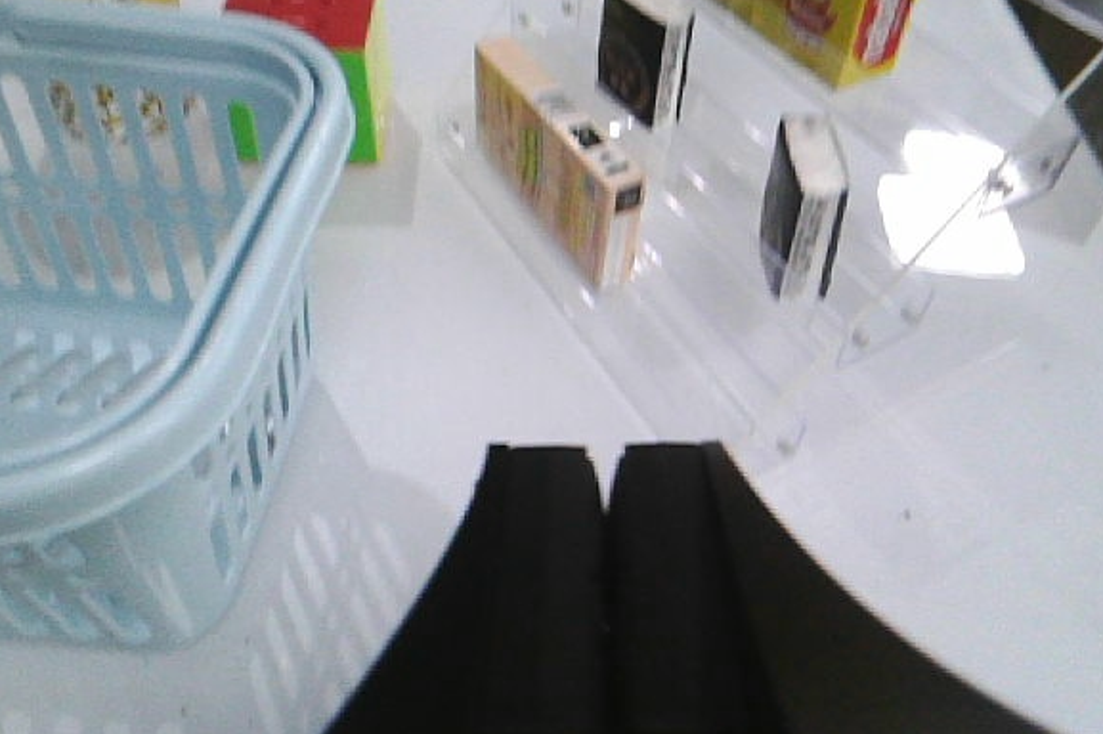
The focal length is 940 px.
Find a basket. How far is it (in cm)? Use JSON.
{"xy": [146, 306], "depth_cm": 48.0}
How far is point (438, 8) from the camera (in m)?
0.749
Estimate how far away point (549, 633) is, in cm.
8.0
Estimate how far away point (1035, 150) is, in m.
0.382
